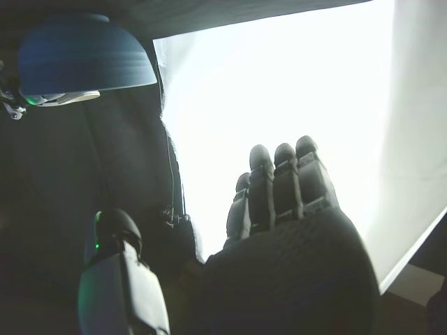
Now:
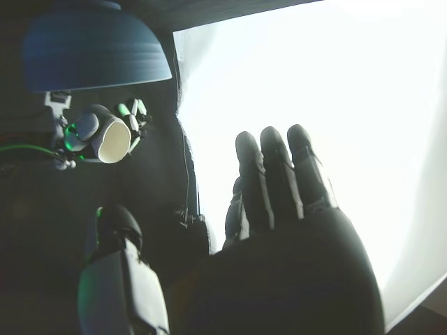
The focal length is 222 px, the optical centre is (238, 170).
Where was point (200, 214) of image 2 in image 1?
[185, 214]
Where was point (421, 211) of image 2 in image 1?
[382, 197]
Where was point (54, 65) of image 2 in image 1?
[50, 71]
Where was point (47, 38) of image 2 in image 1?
[43, 46]
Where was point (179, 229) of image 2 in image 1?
[166, 229]
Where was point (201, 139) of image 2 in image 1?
[185, 141]
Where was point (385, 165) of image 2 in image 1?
[349, 157]
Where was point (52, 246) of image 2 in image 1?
[35, 251]
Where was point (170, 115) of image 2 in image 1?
[153, 118]
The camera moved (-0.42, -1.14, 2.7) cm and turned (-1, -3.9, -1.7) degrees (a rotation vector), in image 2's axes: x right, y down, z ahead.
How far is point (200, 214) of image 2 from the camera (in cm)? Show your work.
Match in image 1: (185, 214)
Lens distortion: small
Corrected for the turn = (185, 214) rotated by (1, 3.9, 1.7) degrees = (200, 208)
Parallax in y = 208 − 214 = -6 px, too small to triangulate
Depth by eye ≈ 59.8 cm
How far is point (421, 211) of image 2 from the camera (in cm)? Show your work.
Match in image 1: (382, 197)
Lens distortion: too large to triangulate
Depth by eye ≈ 26.2 cm
